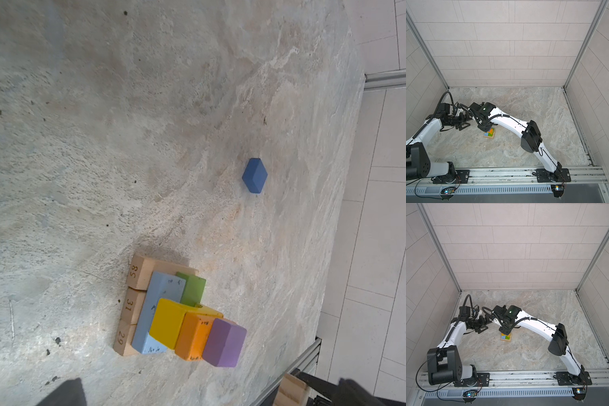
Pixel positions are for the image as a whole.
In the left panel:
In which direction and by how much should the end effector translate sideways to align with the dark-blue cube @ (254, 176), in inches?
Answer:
Just about 2.3in right.
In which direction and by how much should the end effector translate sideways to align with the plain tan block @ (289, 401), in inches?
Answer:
Just about 2.1in right.
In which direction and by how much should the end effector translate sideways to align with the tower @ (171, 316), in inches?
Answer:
Just about 1.0in left.
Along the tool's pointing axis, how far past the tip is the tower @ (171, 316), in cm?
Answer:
Approx. 9.7cm.
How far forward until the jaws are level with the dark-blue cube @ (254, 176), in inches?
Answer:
10.4in more.
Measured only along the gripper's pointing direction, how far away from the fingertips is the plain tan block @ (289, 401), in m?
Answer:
Around 0.048m to go.
